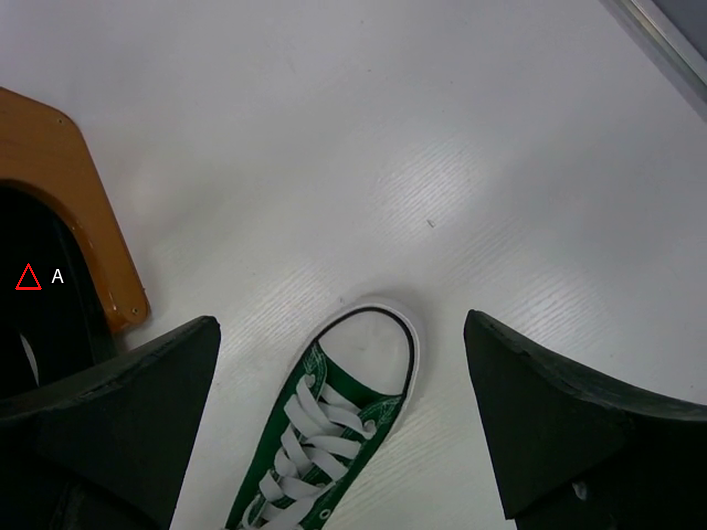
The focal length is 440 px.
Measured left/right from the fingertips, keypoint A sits 22.4 cm to the left.
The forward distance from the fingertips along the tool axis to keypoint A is 11.0 cm.
